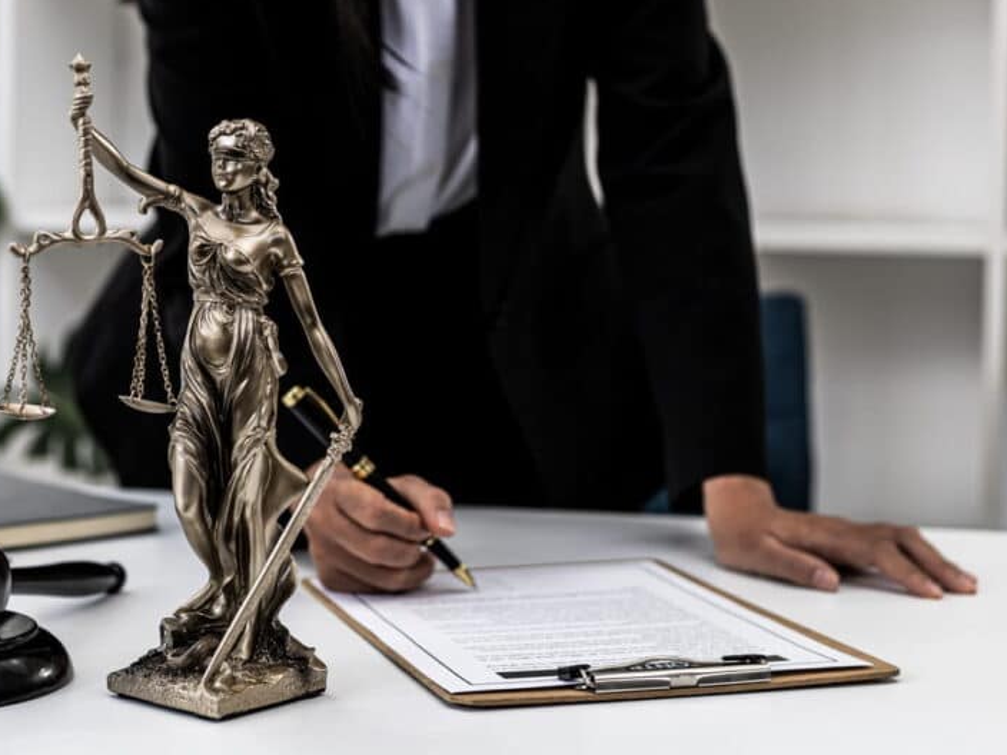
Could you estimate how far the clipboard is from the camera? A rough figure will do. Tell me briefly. Depth: 42 inches.
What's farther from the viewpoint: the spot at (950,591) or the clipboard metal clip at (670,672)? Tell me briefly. My answer is the spot at (950,591).
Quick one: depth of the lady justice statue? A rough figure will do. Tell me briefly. 40 inches from the camera.
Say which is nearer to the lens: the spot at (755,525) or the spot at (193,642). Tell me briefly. The spot at (193,642) is nearer the lens.
